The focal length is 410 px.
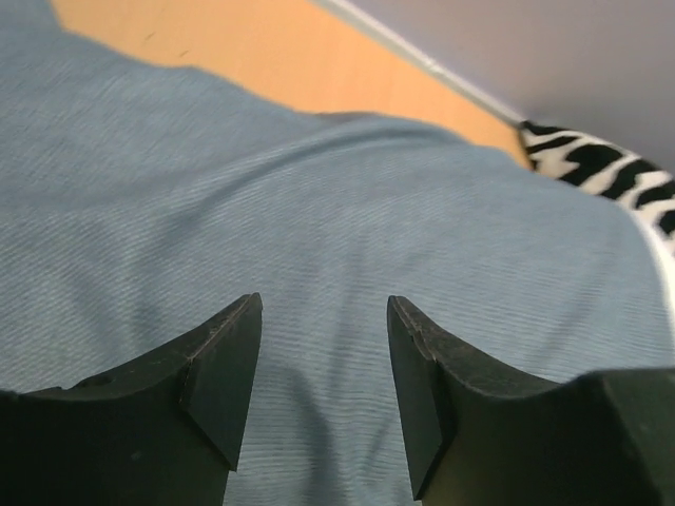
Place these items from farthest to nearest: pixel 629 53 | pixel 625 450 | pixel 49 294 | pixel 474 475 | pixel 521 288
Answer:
pixel 629 53
pixel 521 288
pixel 49 294
pixel 474 475
pixel 625 450

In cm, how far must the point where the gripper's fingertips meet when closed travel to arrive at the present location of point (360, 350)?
5.5

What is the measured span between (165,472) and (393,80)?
1.922 ft

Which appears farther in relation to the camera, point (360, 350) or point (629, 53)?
point (629, 53)

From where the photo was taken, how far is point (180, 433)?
0.08 metres

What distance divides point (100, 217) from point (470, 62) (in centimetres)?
59.1

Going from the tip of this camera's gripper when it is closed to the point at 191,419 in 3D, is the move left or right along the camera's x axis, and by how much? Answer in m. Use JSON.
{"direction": "left", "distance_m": 0.024}

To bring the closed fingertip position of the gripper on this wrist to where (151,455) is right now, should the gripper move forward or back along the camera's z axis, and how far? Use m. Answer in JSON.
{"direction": "back", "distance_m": 0.083}

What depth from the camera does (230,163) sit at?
0.676ft

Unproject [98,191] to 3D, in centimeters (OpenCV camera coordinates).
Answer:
(-11.3, -3.2, 19.1)

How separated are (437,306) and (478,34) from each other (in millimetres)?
508

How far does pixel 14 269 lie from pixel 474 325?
8.27 inches

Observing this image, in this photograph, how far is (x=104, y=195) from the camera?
19.1 cm

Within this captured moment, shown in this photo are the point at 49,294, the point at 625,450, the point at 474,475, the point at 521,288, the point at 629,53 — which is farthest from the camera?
the point at 629,53

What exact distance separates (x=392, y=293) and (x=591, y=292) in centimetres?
11.8

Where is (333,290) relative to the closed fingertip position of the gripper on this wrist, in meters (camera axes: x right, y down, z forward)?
(0.003, -0.001, 0.050)

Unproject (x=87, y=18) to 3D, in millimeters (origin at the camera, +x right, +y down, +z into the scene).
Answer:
(-242, -230, 390)

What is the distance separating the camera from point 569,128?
2.303 ft

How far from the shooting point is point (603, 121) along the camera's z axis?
26.50 inches

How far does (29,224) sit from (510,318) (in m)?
0.23

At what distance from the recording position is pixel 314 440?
0.19 metres

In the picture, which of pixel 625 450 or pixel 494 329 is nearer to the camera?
pixel 625 450

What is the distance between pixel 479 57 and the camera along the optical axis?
600mm

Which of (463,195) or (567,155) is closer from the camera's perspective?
(463,195)

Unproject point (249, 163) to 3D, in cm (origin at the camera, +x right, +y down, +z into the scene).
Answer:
(-4.6, -4.8, 20.9)

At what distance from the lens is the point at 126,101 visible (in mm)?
217

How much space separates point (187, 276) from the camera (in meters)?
0.19
